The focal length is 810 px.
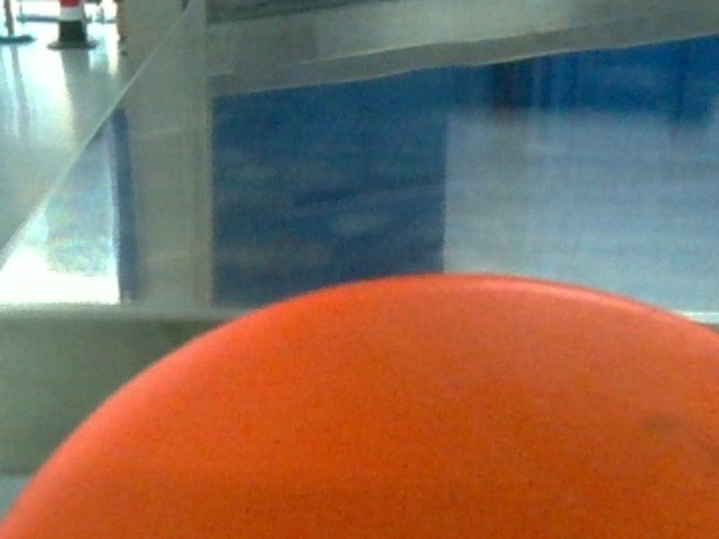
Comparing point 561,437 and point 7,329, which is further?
point 7,329

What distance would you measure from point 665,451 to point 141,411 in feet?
0.144

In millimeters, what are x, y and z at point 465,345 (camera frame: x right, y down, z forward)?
(9, 7, 74)

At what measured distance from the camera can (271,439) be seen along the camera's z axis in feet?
0.217

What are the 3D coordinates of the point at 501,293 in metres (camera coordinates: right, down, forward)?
(0.014, 0.002, 0.080)

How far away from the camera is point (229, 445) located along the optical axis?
6.5 cm

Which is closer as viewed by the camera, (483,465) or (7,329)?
(483,465)

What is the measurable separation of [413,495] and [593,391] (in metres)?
0.019

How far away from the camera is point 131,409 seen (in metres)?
0.069

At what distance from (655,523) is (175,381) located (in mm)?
41

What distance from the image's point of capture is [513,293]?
0.080m

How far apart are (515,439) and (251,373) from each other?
23 millimetres

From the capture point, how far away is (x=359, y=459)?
0.214 ft

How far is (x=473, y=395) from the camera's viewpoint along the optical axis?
0.228ft

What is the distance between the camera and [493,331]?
0.248ft

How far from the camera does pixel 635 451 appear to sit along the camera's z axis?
6.6 cm

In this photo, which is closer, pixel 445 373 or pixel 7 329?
pixel 445 373

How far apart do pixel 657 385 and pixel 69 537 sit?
5.1 cm

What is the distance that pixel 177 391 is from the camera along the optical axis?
6.9cm

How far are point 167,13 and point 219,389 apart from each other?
2.151ft

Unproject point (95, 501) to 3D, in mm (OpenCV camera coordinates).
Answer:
(-21, 19, 62)
